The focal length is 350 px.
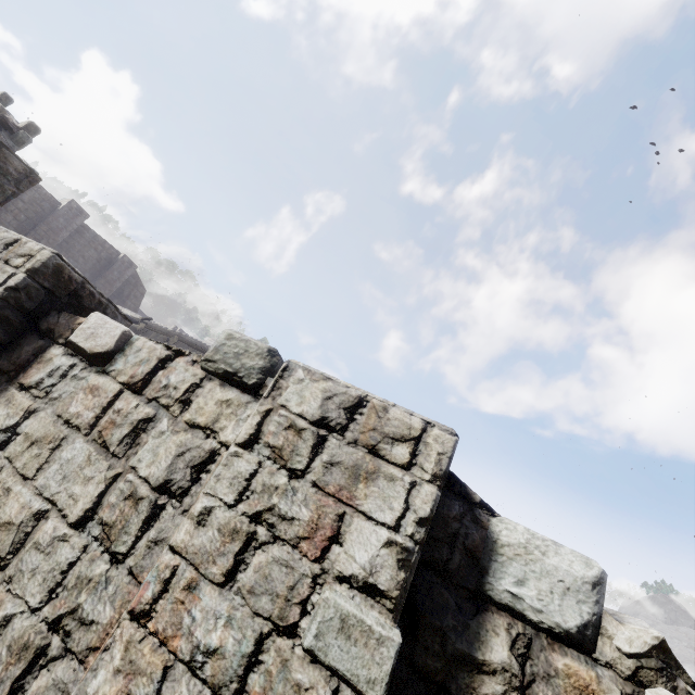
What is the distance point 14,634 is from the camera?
7.14ft

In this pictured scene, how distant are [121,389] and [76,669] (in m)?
1.88

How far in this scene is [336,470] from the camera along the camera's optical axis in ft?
6.82

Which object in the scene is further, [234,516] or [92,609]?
[92,609]

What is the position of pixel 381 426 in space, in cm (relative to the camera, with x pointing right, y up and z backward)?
(22, -50, -219)

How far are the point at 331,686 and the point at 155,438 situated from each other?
205 cm

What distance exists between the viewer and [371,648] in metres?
1.62

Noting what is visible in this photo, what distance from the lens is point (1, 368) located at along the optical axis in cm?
336

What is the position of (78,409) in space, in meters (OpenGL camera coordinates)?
(-2.32, -0.54, -3.00)

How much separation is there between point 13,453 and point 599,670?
426 cm

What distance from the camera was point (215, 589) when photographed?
6.02 feet

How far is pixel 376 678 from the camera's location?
61.5 inches

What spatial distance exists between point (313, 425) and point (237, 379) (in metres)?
0.99

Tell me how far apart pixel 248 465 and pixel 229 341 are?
52.0 inches

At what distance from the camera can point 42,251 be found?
3.62 meters

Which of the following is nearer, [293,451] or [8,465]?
[293,451]

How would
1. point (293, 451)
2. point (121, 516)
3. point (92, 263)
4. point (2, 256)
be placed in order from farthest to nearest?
point (92, 263) > point (2, 256) > point (121, 516) > point (293, 451)

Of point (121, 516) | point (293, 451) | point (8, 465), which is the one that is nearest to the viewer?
point (293, 451)

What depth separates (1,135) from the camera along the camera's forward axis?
238 inches

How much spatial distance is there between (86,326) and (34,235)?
79.8 ft

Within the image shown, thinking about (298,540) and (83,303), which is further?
(83,303)

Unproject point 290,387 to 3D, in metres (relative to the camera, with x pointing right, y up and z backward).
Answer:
(-0.40, -0.28, -2.41)

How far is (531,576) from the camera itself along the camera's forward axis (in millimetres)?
1994
